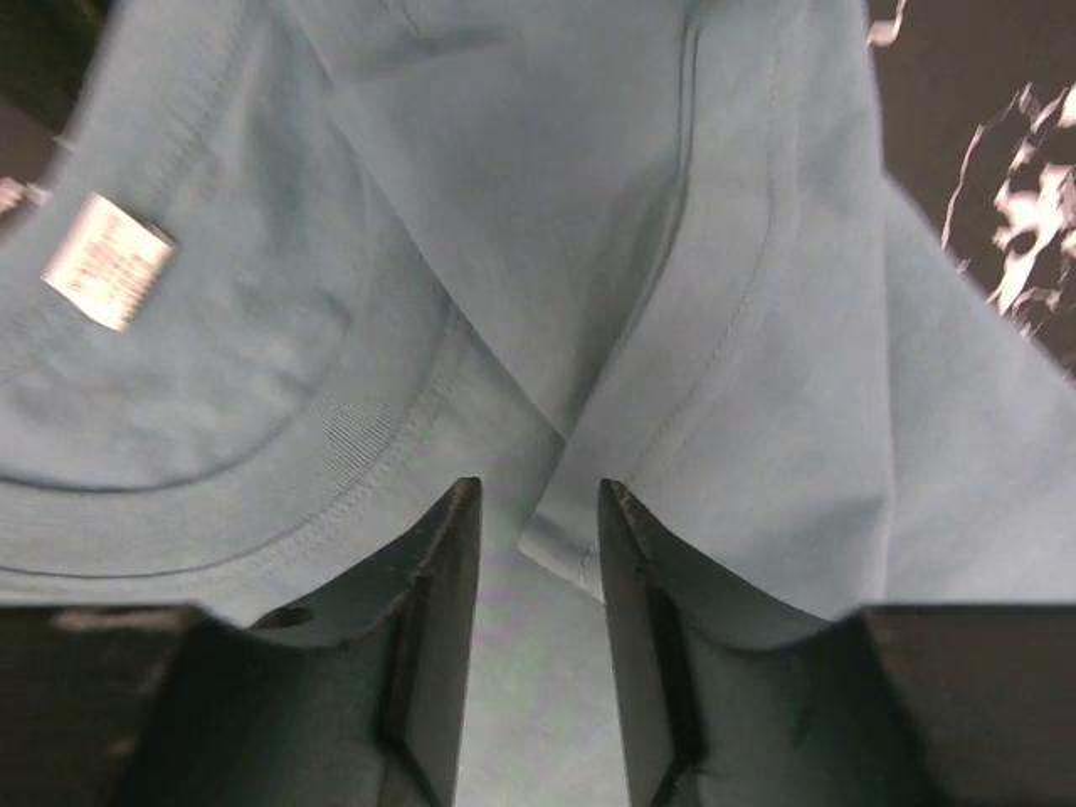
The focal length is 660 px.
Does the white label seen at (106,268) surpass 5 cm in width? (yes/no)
no
